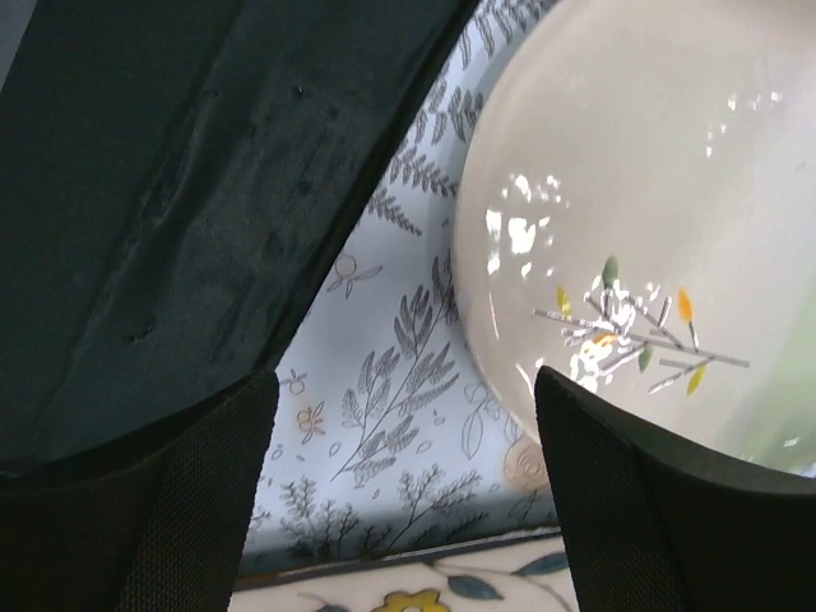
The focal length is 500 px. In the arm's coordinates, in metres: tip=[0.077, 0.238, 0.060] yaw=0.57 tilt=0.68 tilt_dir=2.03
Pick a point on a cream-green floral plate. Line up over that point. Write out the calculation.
Cream-green floral plate: at (638, 191)
Spot straight below the gripper: (393, 336)
Offset right in the image ~ 0.089 m
Offset up in the image ~ 0.056 m
Image right, in the arm's axes = (cos(yaw), sin(yaw)) = (cos(0.57), sin(0.57)) = (0.842, 0.540)
Image up, in the arm's axes = (-sin(yaw), cos(yaw)) = (-0.540, 0.842)
Move = offset right * image right + offset up * image up = 0.089 * (0.842, 0.540) + 0.056 * (-0.540, 0.842) = (0.045, 0.095) m
Goal = tip + move = (0.077, 0.238) + (0.045, 0.095) = (0.122, 0.333) m
Distance to move = sqrt(0.045**2 + 0.095**2) = 0.105 m
Lined up already (within 0.02 m)? 0.105 >= 0.02, so no
